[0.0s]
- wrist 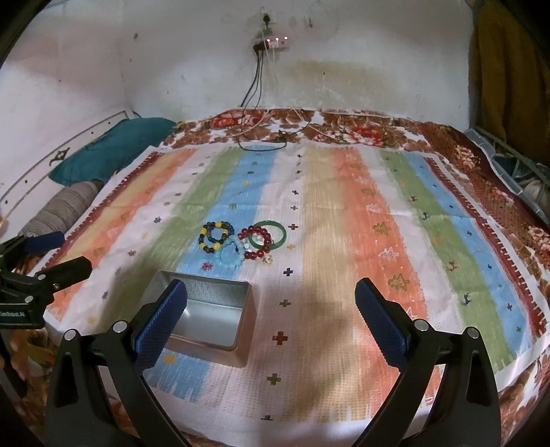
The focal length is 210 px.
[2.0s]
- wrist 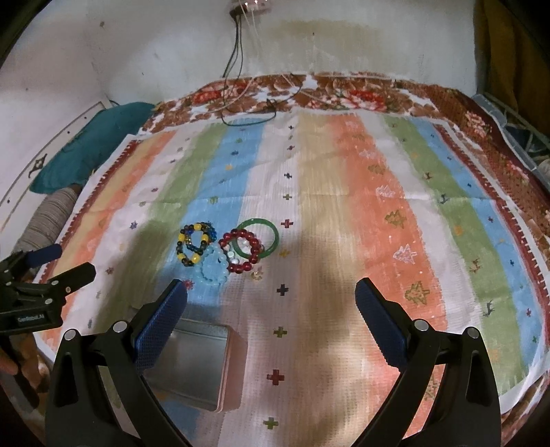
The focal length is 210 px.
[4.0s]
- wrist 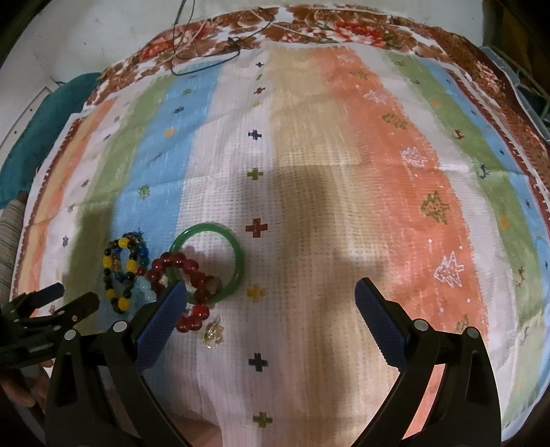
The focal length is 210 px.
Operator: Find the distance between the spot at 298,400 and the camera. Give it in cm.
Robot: About 12.1 cm.
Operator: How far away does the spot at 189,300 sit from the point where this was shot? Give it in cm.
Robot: About 16.5 cm.
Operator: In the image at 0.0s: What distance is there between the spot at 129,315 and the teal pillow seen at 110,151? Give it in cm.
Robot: About 78.6 cm.
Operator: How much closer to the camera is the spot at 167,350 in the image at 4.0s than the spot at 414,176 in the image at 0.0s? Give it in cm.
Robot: 42.6 cm.
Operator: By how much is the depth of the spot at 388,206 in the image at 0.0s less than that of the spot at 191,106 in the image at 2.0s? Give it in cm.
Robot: 32.8 cm.
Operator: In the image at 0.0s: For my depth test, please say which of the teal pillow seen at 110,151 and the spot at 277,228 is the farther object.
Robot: The teal pillow seen at 110,151.
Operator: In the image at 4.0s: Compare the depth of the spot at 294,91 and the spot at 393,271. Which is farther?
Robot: The spot at 294,91.
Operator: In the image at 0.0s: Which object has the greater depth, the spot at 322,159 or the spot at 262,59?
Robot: The spot at 262,59.
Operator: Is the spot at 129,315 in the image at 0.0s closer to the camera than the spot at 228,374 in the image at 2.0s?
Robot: No.
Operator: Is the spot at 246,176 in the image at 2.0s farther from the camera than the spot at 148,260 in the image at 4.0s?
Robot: Yes.
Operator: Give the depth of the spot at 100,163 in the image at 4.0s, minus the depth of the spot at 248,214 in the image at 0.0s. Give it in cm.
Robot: -19.0 cm.
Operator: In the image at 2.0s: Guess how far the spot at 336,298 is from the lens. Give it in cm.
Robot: About 25.0 cm.
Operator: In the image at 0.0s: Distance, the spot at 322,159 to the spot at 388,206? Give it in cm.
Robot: About 28.8 cm.
